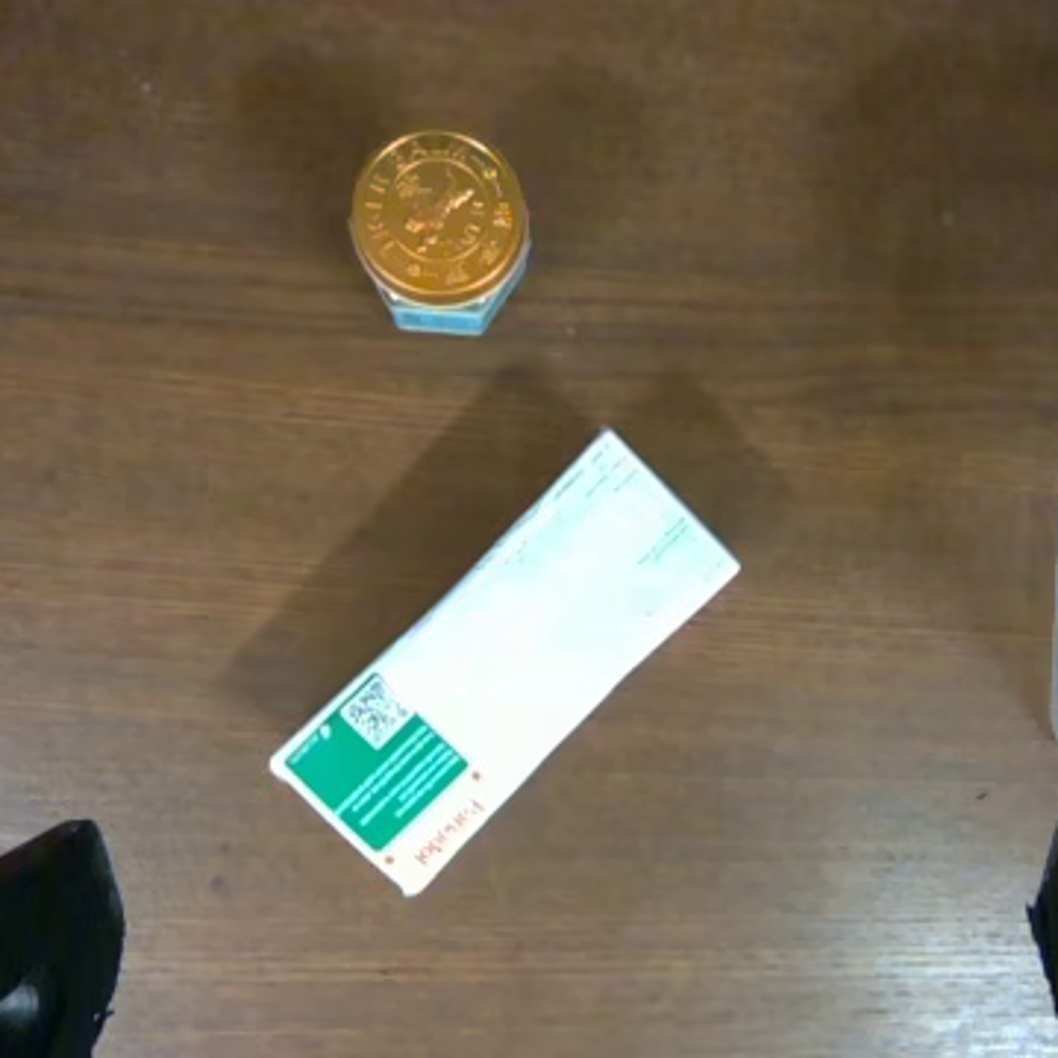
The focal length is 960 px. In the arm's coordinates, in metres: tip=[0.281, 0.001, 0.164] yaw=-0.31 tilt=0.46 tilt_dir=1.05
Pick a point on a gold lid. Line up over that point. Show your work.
Gold lid: at (439, 210)
Spot straight below the gripper: (526, 662)
Offset right in the picture: about -0.022 m
Offset up in the picture: about 0.107 m
Picture right, in the arm's axes = (cos(yaw), sin(yaw)) = (cos(-0.31), sin(-0.31)) = (0.952, -0.305)
Picture up, in the arm's axes = (-sin(yaw), cos(yaw)) = (0.305, 0.952)
Move = offset right * picture right + offset up * picture up = -0.022 * (0.952, -0.305) + 0.107 * (0.305, 0.952) = (0.012, 0.109) m
Goal = tip + move = (0.281, 0.001) + (0.012, 0.109) = (0.293, 0.110) m
Length of the move = sqrt(0.012^2 + 0.109^2) = 0.110 m
Lined up before moving (within 0.02 m)? 0.110 >= 0.02, so no
